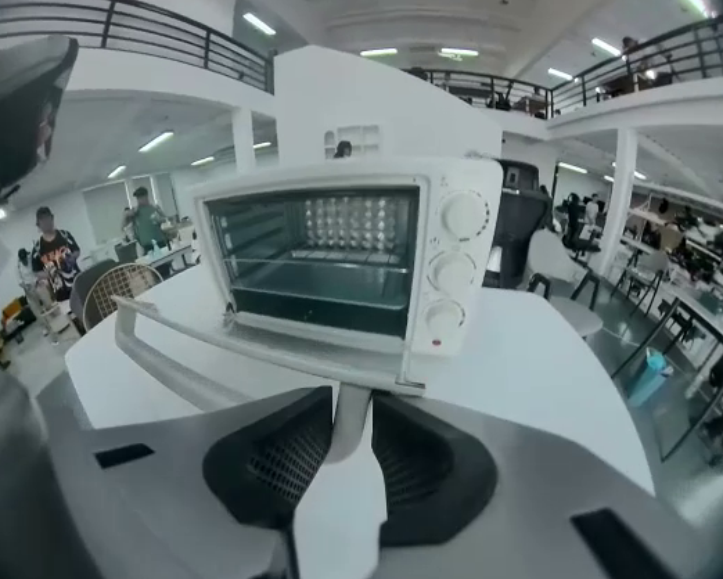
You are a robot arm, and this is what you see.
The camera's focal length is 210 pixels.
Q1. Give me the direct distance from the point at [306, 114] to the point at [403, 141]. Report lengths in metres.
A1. That's roughly 1.68m.

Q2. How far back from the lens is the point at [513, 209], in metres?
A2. 1.02m or so.

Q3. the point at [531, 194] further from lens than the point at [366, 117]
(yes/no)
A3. No.

